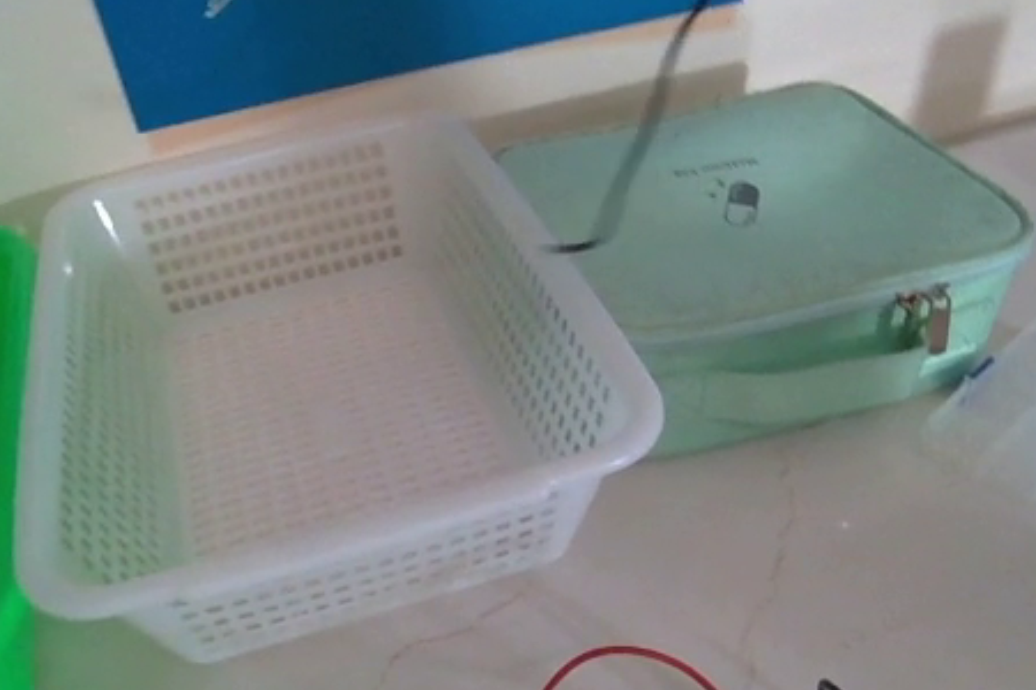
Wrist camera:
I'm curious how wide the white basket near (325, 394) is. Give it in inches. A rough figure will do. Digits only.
10
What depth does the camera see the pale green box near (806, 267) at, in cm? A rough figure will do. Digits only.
46
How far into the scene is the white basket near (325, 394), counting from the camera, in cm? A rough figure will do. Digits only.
55
